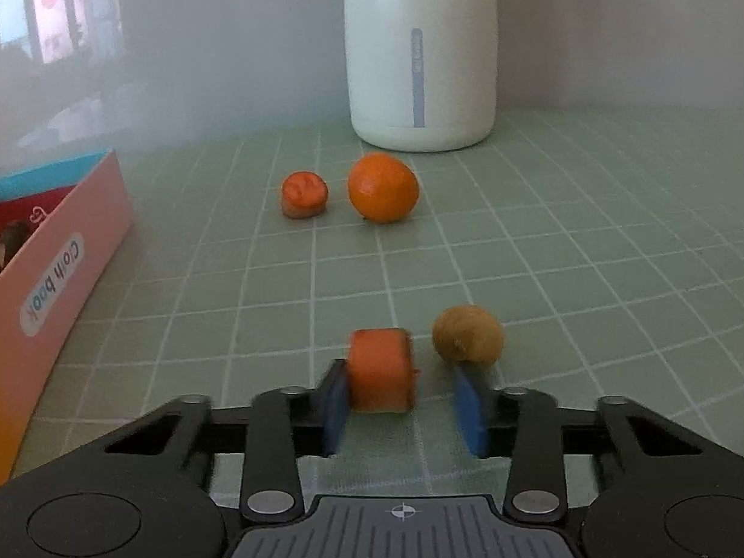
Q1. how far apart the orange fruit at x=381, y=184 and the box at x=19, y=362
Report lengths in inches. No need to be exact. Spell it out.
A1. eight inches

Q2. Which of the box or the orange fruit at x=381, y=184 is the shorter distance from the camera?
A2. the box

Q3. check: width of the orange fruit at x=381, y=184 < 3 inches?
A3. yes

